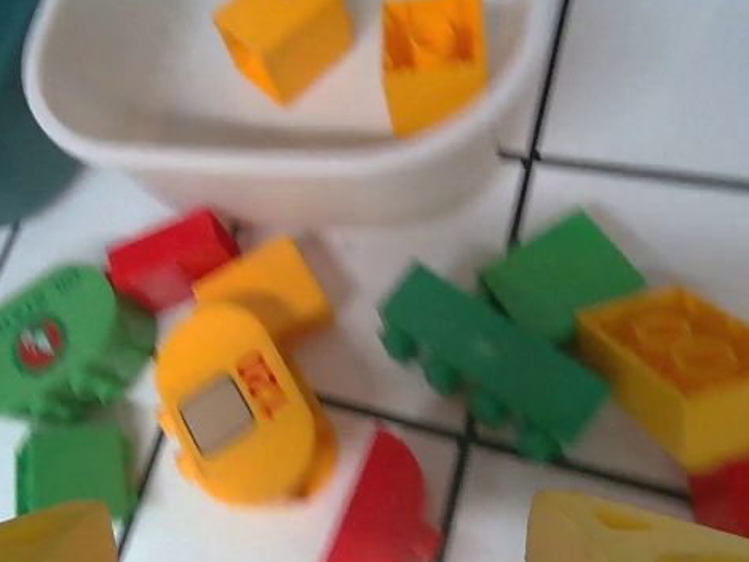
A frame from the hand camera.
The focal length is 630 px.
Out of the white tray @ (134, 85) and the yellow brick @ (716, 388), the one positioned closer to the gripper's fingertips is the yellow brick.
The translation of the white tray @ (134, 85) that puts it where the green square brick @ (570, 269) is, in camera coordinates, is 0.148 m to the right, 0.077 m down and 0.065 m back.
